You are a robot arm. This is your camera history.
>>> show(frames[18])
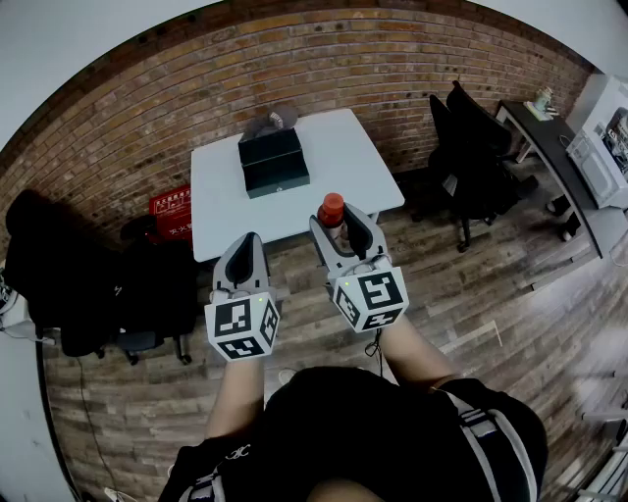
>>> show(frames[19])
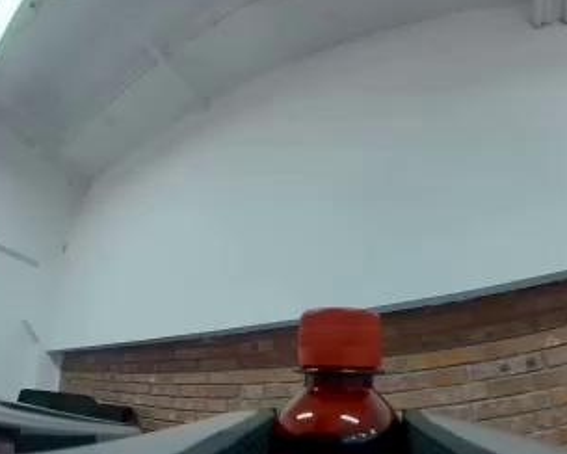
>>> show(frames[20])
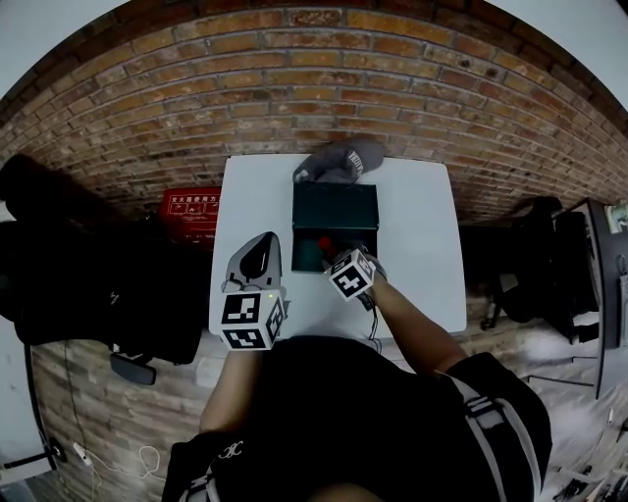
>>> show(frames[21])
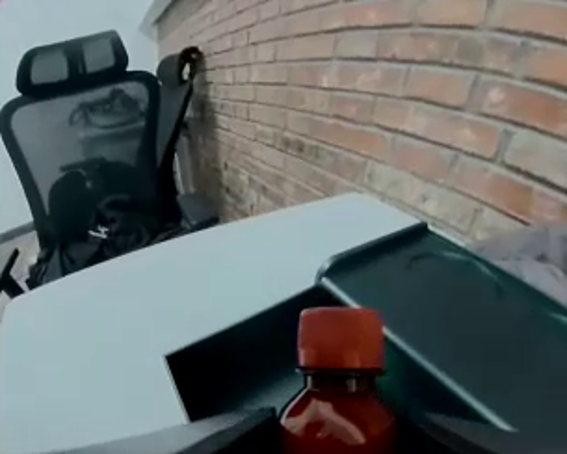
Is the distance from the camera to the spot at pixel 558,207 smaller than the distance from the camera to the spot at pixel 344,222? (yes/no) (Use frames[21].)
yes
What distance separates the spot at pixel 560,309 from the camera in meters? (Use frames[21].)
0.15 meters
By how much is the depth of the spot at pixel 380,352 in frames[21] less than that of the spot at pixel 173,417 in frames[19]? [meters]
1.04 meters
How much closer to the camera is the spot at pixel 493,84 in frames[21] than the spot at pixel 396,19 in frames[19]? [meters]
1.23 meters
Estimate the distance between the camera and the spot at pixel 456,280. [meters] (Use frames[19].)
0.68 meters
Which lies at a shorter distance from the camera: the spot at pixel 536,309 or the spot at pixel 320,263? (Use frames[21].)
the spot at pixel 536,309
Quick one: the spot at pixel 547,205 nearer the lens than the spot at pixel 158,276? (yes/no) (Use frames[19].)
yes
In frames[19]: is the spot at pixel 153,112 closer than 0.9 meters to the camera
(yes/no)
no
